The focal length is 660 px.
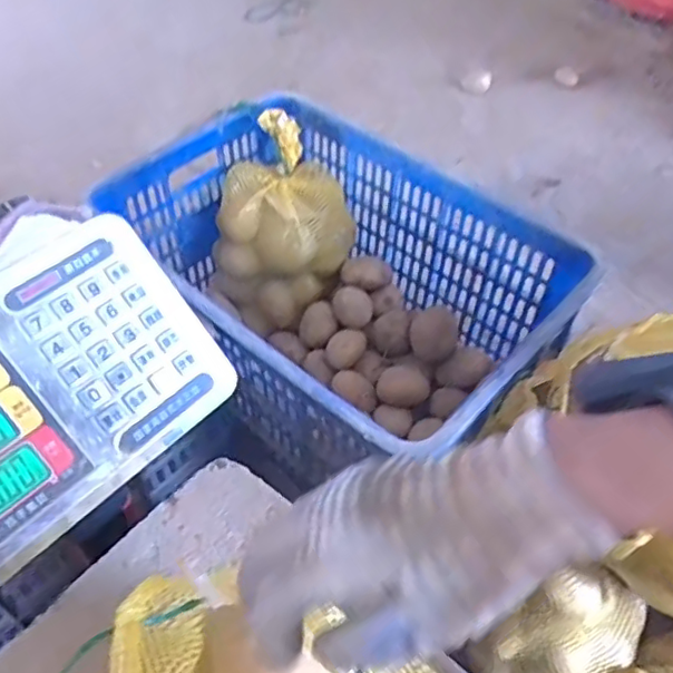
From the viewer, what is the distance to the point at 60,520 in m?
0.426

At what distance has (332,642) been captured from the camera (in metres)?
0.260

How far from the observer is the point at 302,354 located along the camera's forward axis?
0.924 meters

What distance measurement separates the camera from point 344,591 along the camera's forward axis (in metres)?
0.240

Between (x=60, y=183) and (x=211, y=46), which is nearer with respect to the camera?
(x=60, y=183)

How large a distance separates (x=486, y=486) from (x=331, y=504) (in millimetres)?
62

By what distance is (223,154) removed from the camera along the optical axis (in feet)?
3.001

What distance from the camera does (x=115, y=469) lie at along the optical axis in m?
0.447

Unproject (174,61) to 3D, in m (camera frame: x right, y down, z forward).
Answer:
(-0.383, -0.648, 1.547)

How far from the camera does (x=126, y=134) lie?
137.7cm

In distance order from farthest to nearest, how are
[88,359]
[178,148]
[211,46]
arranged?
[211,46], [178,148], [88,359]

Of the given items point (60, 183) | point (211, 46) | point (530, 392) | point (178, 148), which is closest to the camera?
point (530, 392)

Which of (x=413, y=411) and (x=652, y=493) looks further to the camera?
(x=413, y=411)

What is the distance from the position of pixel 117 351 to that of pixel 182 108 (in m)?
1.105

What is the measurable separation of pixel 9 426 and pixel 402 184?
59.0cm

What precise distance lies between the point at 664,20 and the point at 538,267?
135.3cm

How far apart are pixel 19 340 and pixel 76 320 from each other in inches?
1.48

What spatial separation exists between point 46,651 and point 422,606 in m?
0.360

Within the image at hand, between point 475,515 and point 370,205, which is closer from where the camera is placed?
point 475,515

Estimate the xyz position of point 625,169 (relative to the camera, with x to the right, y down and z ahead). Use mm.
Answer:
(580, -334, 1316)

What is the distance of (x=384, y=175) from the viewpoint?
877 millimetres

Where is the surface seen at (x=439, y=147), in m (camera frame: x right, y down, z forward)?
(0.222, -0.407, 1.413)

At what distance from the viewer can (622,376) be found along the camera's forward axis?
302 millimetres
